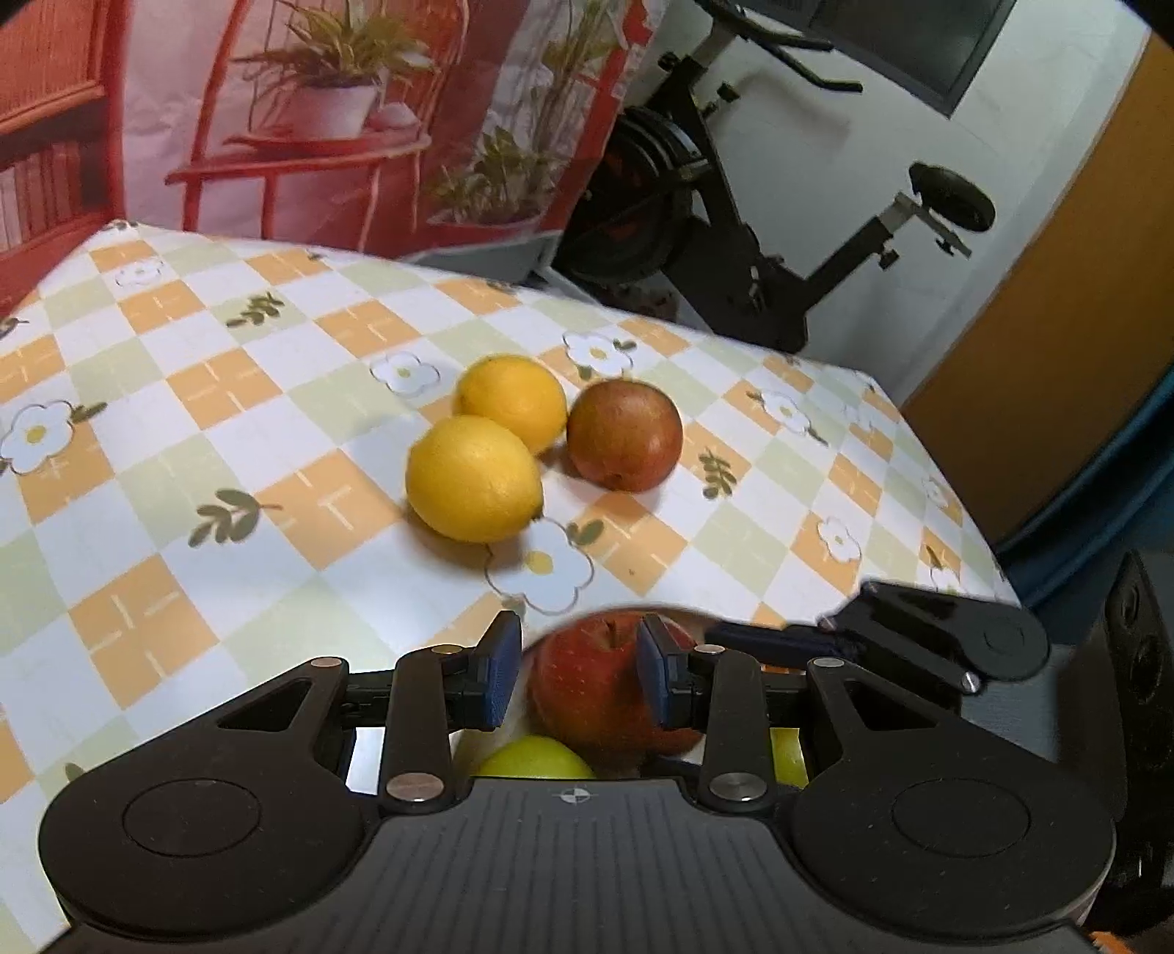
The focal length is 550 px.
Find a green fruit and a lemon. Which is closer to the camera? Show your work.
Green fruit: at (532, 756), depth: about 16.1 cm
Lemon: at (475, 481), depth: about 23.0 cm
Depths: 16.1 < 23.0
Closer to the camera: green fruit
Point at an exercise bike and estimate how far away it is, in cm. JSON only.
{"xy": [633, 227], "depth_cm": 126.4}
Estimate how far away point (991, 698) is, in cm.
14.2
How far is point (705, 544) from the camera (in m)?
0.322
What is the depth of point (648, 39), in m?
0.892
